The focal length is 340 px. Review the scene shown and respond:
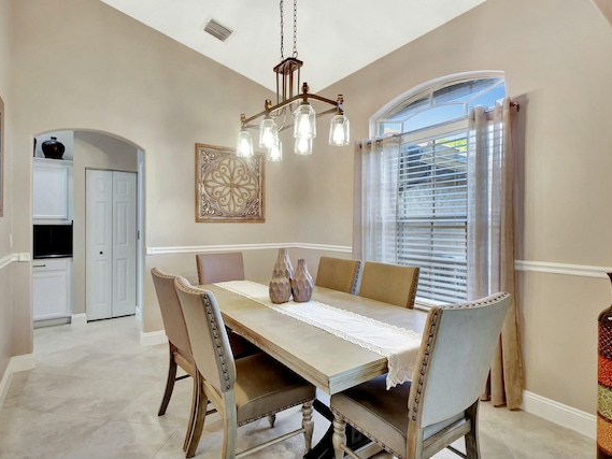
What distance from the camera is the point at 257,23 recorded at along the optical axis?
333 cm

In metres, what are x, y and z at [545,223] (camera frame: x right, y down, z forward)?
(1.58, -0.04, 2.31)

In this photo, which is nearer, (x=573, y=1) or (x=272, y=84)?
(x=573, y=1)

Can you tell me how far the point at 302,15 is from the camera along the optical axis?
3.11m

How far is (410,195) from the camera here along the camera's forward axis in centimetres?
325

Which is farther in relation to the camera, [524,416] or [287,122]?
[287,122]

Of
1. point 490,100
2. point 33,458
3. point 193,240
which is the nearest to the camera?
point 33,458

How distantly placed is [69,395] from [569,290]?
356 centimetres

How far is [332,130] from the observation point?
7.12 ft

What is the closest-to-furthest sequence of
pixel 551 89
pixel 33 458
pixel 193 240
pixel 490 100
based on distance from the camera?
pixel 33 458
pixel 551 89
pixel 490 100
pixel 193 240

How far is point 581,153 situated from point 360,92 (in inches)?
83.3

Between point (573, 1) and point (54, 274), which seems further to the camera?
point (54, 274)

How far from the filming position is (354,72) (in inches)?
147

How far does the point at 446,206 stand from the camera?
2958 millimetres

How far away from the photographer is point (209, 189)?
3.94 meters

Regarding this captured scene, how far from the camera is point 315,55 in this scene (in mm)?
3587

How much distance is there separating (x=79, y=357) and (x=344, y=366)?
3121 millimetres

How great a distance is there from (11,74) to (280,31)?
95.0 inches

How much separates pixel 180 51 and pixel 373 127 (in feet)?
7.43

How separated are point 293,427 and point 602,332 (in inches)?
70.0

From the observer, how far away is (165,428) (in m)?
2.15

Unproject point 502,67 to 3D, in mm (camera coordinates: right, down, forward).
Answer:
(1418, -1172, 2523)

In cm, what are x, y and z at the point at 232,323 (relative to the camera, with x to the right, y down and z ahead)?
(-40, 51, 187)
